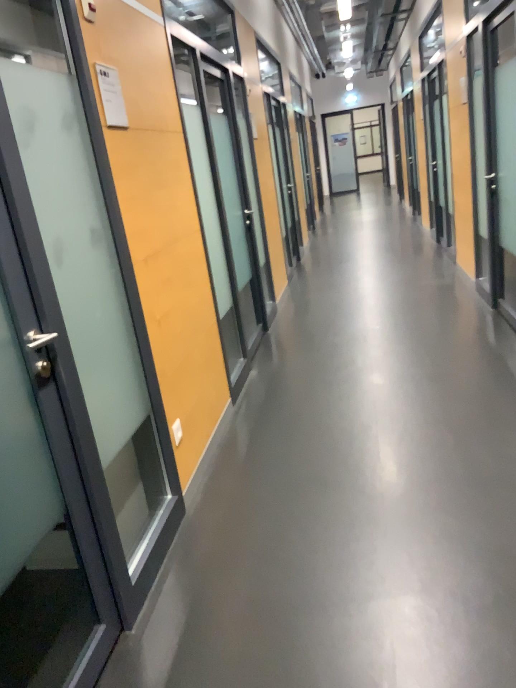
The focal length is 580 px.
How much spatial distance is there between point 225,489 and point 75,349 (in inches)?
47.5

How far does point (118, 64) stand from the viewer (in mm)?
2283

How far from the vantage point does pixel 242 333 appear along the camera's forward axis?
3.89 m

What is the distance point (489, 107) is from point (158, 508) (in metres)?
3.72

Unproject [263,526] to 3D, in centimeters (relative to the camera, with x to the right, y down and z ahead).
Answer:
(3, 76, 230)

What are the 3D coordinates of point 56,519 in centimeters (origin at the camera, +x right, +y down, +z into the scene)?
(-57, 52, 164)

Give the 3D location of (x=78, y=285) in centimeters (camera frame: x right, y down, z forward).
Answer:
(-55, -16, 178)

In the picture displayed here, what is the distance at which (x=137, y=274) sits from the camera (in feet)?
7.18

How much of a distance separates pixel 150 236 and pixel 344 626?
5.16ft

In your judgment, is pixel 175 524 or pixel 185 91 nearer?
pixel 175 524

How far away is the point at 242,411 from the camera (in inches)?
134

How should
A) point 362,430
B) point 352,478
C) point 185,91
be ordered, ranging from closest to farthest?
1. point 352,478
2. point 362,430
3. point 185,91

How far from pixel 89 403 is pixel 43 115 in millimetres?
857

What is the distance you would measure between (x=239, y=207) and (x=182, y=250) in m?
1.69

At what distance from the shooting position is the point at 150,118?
244 centimetres

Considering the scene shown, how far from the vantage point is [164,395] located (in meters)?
2.31

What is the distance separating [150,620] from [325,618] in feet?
1.86

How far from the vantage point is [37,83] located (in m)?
1.68

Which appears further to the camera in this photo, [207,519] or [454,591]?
[207,519]

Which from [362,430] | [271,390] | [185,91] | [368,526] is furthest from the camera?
[271,390]

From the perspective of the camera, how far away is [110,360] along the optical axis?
1.98m

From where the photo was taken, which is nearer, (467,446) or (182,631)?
(182,631)

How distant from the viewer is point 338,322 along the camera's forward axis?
4801 millimetres
